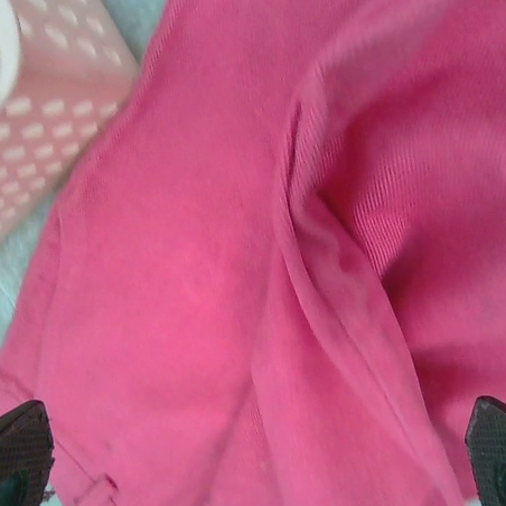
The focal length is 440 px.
The forward distance from the fingertips along the tool axis to the pants at column 231, row 280 is 120 mm.
